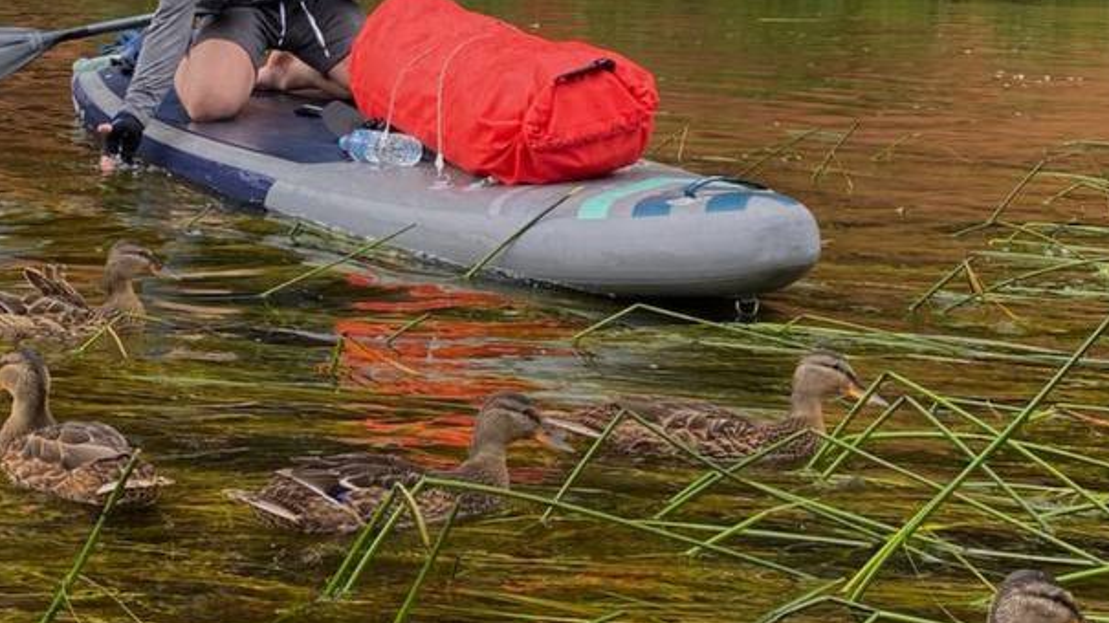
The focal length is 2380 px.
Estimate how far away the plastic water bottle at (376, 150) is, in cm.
805.5
